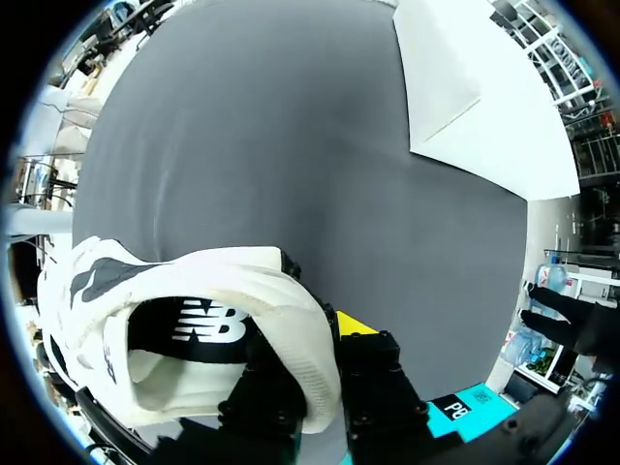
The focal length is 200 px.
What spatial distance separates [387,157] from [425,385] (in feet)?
1.156

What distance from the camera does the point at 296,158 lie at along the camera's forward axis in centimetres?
21.4

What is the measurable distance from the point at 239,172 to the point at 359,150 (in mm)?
141

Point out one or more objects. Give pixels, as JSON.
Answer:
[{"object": "white box", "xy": [465, 87]}]

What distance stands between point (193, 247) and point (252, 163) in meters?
0.122

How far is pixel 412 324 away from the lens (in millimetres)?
233

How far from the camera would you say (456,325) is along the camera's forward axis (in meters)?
0.241

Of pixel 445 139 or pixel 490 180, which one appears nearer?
pixel 445 139

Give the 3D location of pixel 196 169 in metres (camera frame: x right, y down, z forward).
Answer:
(-0.158, -0.085, 0.204)

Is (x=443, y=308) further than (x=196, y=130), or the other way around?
(x=443, y=308)

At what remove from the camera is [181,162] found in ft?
0.660

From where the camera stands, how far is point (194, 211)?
0.205m

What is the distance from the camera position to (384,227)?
22.5 cm

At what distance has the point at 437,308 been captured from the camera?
23.6 cm

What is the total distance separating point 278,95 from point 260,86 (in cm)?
3.4

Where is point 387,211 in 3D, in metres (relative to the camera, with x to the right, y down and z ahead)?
(0.072, -0.031, 0.225)

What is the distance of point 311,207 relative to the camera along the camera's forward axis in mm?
217

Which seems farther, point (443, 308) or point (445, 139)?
point (443, 308)
